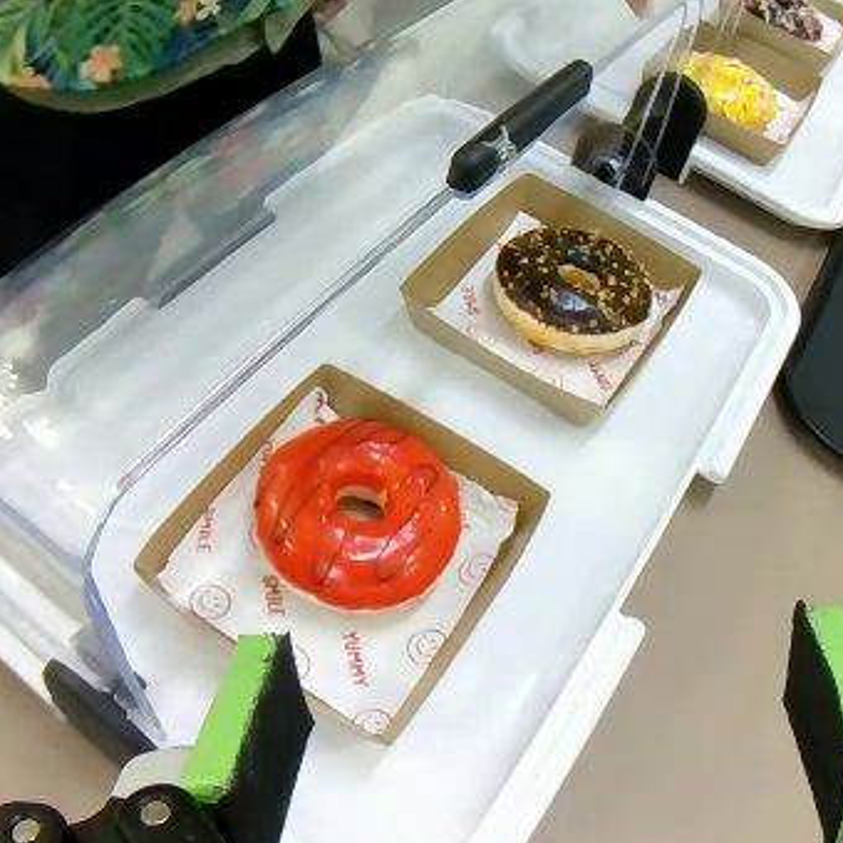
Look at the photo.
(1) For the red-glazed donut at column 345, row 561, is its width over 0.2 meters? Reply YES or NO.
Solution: NO
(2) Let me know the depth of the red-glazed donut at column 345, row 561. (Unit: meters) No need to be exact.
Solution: 0.37 meters
